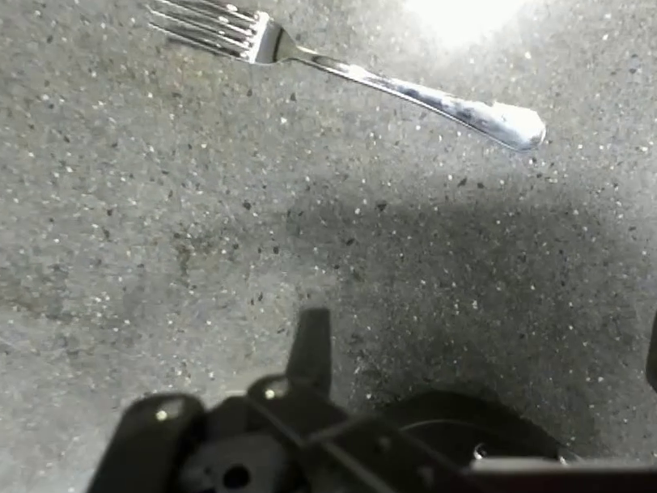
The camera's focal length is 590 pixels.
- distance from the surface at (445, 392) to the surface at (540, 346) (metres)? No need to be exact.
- I get 0.06 meters.
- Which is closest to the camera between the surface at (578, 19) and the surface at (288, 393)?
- I'd say the surface at (288, 393).
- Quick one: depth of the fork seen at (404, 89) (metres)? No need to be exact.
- Roughly 0.30 meters from the viewpoint.
